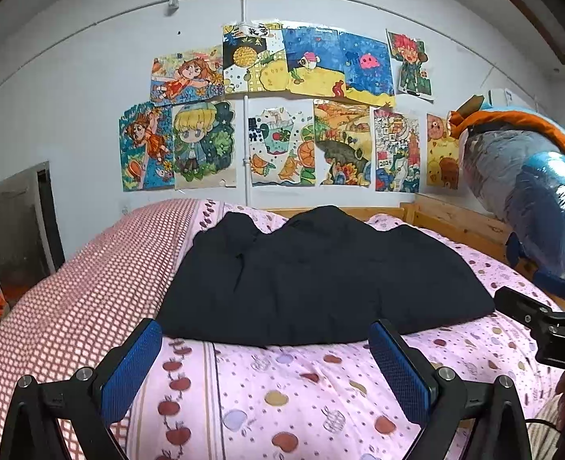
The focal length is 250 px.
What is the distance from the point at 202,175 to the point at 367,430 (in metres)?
0.972

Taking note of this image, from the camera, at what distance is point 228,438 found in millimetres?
133

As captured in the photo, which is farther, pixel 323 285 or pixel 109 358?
pixel 323 285

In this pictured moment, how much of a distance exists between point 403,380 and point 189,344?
0.757 feet

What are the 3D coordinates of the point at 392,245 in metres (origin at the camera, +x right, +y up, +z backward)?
(0.187, -0.023, -0.393)

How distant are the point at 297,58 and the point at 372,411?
1.116m

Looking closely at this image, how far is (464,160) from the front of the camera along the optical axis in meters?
0.661

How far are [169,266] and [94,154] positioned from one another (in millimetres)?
907

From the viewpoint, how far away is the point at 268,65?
85.2 cm

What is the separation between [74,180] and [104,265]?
933 mm

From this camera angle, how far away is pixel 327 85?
0.906 m

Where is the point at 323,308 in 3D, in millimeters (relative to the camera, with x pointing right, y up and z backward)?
(47, -88, -270)

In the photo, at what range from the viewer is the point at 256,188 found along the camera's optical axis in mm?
994

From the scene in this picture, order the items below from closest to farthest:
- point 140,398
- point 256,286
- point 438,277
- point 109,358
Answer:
point 109,358 < point 140,398 < point 256,286 < point 438,277

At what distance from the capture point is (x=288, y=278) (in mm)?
292

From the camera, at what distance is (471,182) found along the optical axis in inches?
26.90

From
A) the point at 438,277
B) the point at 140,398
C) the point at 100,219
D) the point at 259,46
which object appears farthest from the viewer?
the point at 100,219

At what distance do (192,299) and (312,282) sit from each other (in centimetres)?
14.1

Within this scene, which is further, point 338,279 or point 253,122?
point 253,122

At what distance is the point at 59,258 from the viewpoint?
0.917m

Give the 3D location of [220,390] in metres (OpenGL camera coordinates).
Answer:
(-0.052, -0.138, -0.178)

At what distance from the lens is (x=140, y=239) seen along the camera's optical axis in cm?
42.2

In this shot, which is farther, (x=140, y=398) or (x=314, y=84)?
(x=314, y=84)
